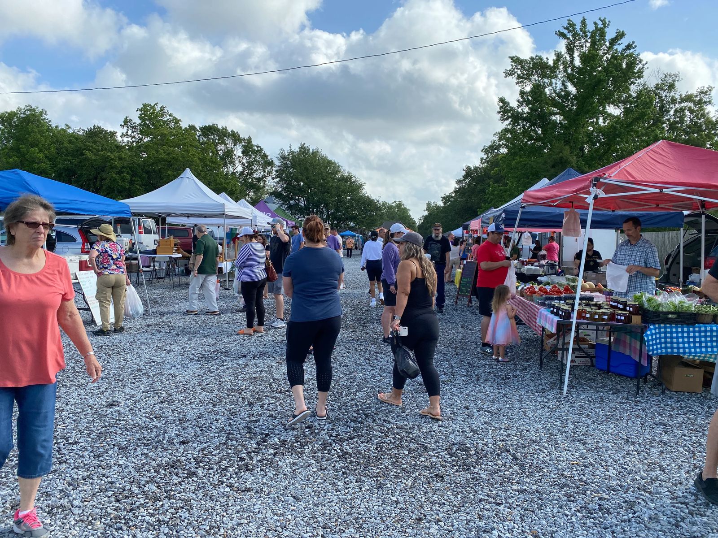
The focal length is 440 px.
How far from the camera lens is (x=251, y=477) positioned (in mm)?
3223

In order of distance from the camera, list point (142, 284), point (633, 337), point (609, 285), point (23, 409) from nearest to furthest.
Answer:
point (23, 409), point (633, 337), point (609, 285), point (142, 284)

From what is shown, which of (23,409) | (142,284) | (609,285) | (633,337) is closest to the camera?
(23,409)

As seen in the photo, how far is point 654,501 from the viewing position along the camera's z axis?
2.96 m

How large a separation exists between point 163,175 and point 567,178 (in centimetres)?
2921

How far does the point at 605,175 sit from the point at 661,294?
177cm

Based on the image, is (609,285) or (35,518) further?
(609,285)

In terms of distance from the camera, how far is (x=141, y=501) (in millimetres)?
2910

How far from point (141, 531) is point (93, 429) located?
5.82 feet

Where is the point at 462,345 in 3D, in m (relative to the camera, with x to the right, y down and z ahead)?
(1.72, 1.26, 7.33)

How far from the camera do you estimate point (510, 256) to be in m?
7.95

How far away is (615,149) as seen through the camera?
74.8 feet

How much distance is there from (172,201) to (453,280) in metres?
11.2

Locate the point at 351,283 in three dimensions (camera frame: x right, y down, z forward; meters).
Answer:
(-0.28, 0.54, 16.94)

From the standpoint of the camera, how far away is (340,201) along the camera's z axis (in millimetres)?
52906

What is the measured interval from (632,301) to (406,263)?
9.67ft

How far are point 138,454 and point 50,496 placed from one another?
661 mm

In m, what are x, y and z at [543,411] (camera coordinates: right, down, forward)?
(1.88, 1.45, 4.53)

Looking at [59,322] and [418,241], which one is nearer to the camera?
[59,322]

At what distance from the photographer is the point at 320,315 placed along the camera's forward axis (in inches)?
153

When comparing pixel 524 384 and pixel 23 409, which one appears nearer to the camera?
pixel 23 409

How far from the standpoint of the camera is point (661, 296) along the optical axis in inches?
204

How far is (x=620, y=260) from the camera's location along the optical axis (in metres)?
6.11
